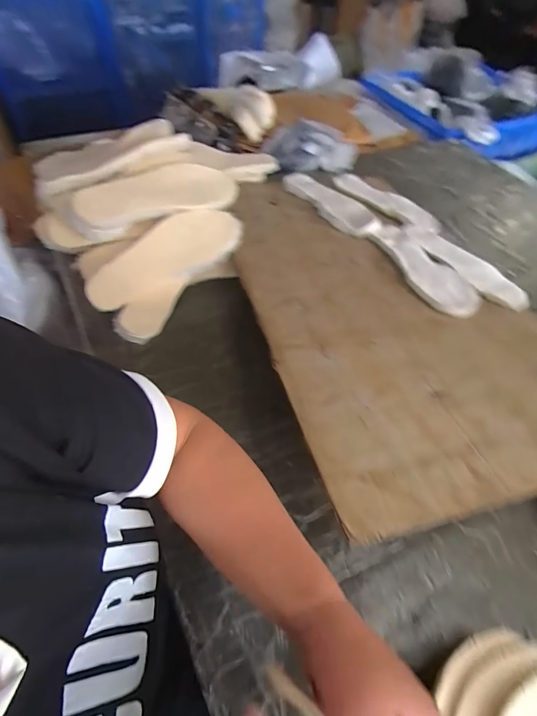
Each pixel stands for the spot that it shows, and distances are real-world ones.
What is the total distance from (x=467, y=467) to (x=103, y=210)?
2.080 ft

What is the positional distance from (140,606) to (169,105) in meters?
1.079

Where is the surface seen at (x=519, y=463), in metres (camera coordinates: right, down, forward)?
(0.288, 0.122, 0.424)

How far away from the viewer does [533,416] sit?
18.57 inches

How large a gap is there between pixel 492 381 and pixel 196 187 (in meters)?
0.576

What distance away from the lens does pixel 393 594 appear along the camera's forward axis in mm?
430

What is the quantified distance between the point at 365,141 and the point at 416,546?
1.116 metres

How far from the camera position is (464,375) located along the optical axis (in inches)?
20.22

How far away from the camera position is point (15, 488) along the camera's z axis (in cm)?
21.4

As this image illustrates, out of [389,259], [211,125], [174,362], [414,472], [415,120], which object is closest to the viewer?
[414,472]

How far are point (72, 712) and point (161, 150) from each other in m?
0.740

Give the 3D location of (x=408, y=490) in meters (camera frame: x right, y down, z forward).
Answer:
(0.150, 0.143, 0.396)

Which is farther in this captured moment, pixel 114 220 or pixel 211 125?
pixel 211 125

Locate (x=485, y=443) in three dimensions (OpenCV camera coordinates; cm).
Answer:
(26.0, 10.2, 44.2)

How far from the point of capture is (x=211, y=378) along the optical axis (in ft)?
1.918

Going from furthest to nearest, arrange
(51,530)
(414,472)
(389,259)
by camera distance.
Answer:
1. (389,259)
2. (414,472)
3. (51,530)

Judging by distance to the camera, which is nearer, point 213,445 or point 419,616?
point 213,445

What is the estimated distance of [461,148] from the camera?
1.150 metres

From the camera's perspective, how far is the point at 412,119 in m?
1.252

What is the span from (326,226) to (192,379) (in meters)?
0.449

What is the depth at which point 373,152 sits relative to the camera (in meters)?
1.101

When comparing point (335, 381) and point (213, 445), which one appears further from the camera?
point (335, 381)

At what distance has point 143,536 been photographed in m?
0.302
